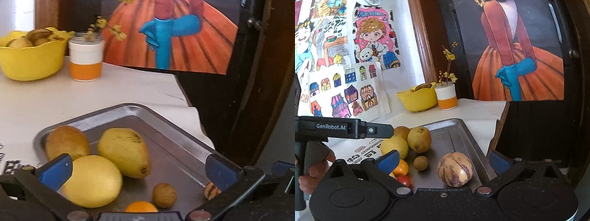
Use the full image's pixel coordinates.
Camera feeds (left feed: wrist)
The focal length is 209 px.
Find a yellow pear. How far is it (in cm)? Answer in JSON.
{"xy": [124, 152], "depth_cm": 21.9}
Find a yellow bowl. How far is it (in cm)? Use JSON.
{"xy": [30, 59], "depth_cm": 38.7}
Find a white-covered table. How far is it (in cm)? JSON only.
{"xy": [19, 113], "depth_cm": 33.2}
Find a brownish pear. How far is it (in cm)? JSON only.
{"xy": [66, 142], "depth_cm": 21.9}
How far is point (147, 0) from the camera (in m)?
0.719
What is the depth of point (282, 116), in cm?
66.9
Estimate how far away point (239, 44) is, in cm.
84.9
